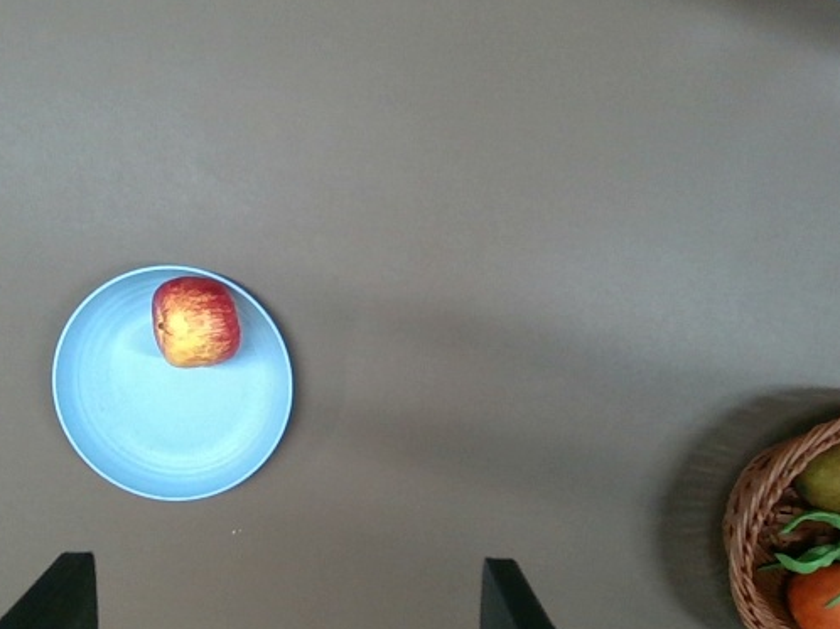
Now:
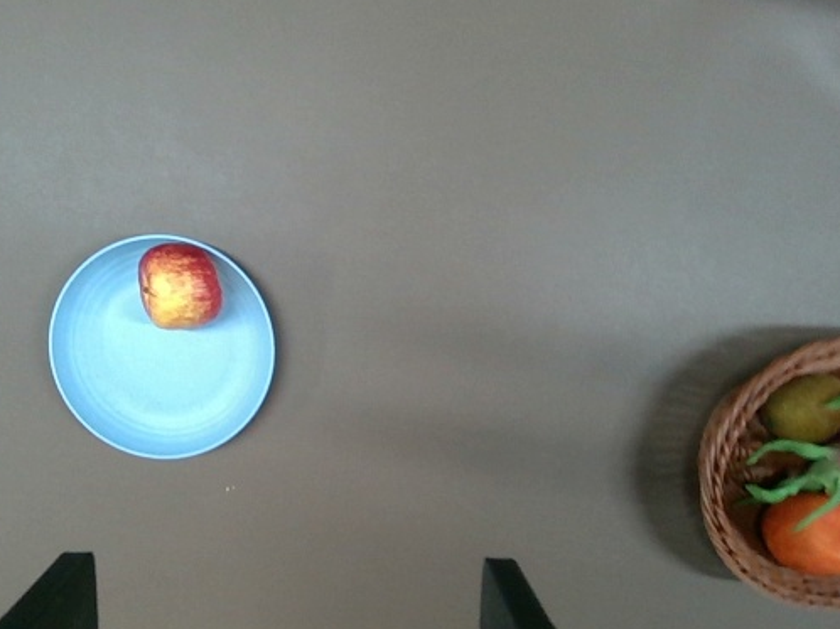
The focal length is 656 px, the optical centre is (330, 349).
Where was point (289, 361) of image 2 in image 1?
[306, 400]
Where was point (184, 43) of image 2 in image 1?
[211, 62]
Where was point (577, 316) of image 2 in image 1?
[608, 368]
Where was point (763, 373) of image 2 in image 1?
[802, 440]
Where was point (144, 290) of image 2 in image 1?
[158, 326]
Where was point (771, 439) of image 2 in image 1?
[805, 507]
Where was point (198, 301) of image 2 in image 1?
[216, 341]
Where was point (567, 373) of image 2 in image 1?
[594, 426]
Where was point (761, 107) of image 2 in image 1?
[810, 160]
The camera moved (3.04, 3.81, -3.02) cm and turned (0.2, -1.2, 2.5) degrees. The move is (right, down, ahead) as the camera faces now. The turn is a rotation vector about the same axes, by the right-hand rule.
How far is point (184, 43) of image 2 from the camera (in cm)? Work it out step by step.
Same point in image 1: (211, 62)
Lens distortion: small
Without the rotation = (211, 62) rotated by (-0.2, 1.2, -2.5) degrees = (213, 71)
Shift in x = 213 - 184 = 29 px
Pixels from centre = 213 - 330 = -117 px
Depth = (focal length * move right - pixels from centre * move ahead) / shift = (656 * 3.04 - (-117) * (-3.02)) / 29 = (1994.24 - 353.34) / 29 = 1640.9 / 29 = 56.6 cm
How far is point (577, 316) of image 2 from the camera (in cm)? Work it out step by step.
Same point in image 1: (608, 368)
Lens distortion: small
Without the rotation = (608, 368) rotated by (-0.2, 1.2, -2.5) degrees = (625, 358)
Shift in x = 625 - 577 = 48 px
Pixels from centre = 625 - 330 = 295 px
Depth = (focal length * move right - pixels from centre * move ahead) / shift = (656 * 3.04 - 295 * (-3.02)) / 48 = (1994.24 - (-890.9)) / 48 = 2885.14 / 48 = 60.1 cm
